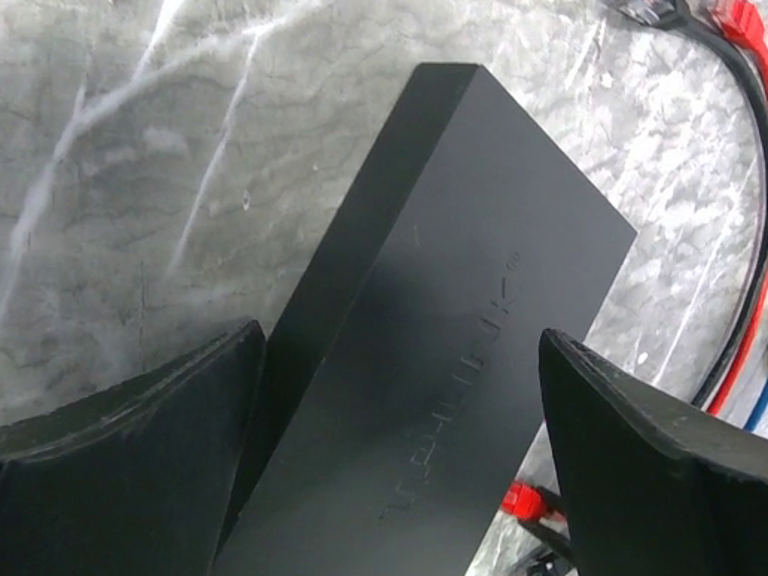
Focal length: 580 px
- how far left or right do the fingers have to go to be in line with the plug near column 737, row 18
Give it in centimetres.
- 13.6 centimetres to the right
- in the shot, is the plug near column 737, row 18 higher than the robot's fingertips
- yes
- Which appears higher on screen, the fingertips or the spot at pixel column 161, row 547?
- the fingertips
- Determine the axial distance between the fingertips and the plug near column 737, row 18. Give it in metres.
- 0.152 metres
